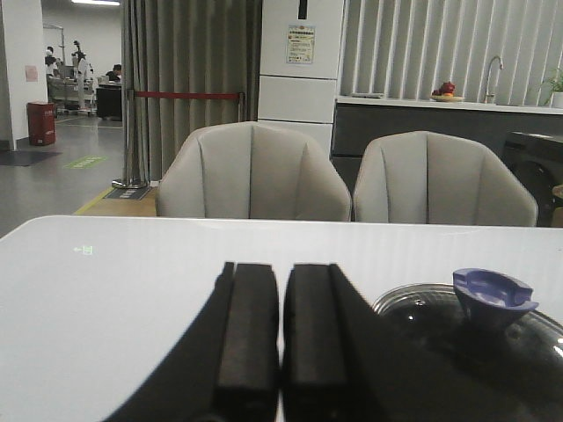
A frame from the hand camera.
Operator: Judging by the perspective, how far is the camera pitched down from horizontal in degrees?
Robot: 17°
